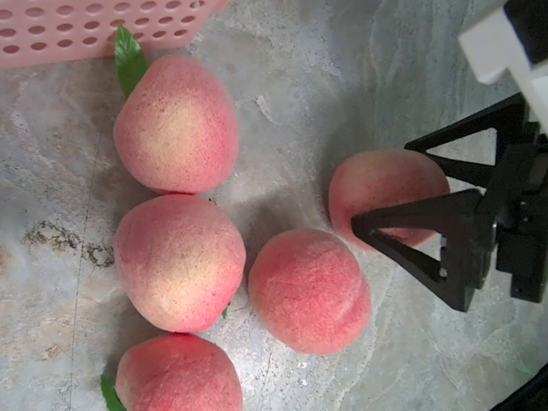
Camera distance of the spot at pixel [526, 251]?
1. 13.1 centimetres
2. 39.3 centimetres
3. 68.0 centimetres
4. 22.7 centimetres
4
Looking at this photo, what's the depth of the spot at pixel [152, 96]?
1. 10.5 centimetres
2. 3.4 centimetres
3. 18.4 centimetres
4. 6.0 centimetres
3
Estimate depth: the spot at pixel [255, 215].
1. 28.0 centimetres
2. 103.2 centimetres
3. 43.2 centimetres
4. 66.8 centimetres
1
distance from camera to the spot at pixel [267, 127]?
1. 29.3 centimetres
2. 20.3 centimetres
1
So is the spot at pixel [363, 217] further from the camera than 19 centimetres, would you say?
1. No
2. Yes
2
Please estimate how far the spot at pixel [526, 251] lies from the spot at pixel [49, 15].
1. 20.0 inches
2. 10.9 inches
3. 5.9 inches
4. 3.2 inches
2
